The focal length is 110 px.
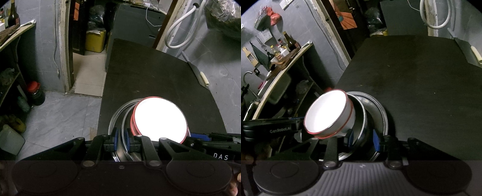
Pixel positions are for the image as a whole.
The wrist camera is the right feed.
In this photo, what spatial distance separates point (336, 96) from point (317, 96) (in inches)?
50.88

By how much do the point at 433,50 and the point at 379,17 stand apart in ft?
4.865

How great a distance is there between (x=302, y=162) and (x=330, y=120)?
8.8 cm

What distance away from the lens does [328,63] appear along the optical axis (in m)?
1.032

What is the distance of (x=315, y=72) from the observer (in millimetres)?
1172

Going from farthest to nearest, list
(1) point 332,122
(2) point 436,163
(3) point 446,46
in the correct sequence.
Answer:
1. (3) point 446,46
2. (1) point 332,122
3. (2) point 436,163

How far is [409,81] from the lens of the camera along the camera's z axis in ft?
0.827

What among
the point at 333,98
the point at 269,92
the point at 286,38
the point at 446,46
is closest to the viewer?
the point at 333,98

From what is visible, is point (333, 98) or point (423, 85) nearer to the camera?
point (333, 98)

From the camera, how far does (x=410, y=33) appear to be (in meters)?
0.890

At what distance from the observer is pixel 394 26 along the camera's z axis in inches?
34.71

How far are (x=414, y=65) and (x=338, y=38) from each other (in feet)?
2.515

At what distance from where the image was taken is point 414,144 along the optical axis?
0.075m

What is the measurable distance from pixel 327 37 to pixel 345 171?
3.182 feet

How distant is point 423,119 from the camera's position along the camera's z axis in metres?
0.192

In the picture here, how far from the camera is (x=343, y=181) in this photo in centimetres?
4.1

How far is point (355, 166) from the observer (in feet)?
0.173

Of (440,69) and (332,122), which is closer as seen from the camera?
(332,122)

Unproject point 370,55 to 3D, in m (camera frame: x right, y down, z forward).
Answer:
(0.027, -0.170, 0.369)

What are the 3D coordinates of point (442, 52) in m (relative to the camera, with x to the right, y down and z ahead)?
(0.267, -0.170, 0.274)

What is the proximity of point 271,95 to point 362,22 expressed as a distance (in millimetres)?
1463

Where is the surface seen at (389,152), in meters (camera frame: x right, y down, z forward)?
(0.018, 0.033, 0.069)
